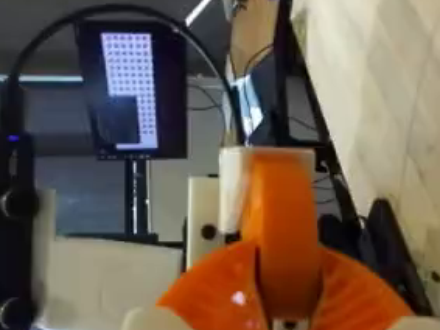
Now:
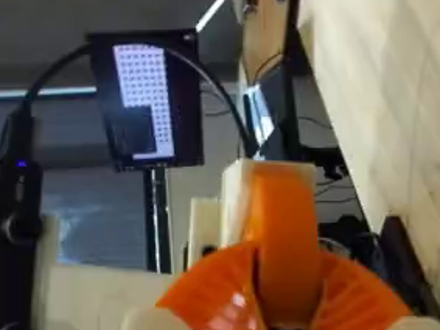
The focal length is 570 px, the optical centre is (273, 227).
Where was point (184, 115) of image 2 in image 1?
[169, 108]
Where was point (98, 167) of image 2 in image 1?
[79, 156]
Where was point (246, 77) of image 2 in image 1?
[233, 71]
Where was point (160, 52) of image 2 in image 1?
[148, 42]
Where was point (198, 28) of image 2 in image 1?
[186, 23]
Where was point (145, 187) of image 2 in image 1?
[126, 179]
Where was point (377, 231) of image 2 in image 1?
[364, 214]
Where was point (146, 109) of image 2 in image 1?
[132, 99]
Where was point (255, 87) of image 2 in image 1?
[245, 78]
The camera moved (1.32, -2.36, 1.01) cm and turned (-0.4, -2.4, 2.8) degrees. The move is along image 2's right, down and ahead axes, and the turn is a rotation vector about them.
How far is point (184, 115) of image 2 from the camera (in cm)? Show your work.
Match in image 1: (169, 108)
Lens distortion: small
Corrected for the turn = (169, 108) rotated by (0.4, 2.4, -2.8) degrees = (188, 109)
Parallax in y = 109 - 115 = -6 px, too small to triangulate
Depth by eye ≈ 200.8 cm
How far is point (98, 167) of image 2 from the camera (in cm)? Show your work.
Match in image 1: (79, 156)
Lens distortion: small
Corrected for the turn = (79, 156) rotated by (0.4, 2.4, -2.8) degrees = (102, 162)
Parallax in y = 162 - 167 = -5 px, too small to triangulate
Depth by eye ≈ 281.5 cm
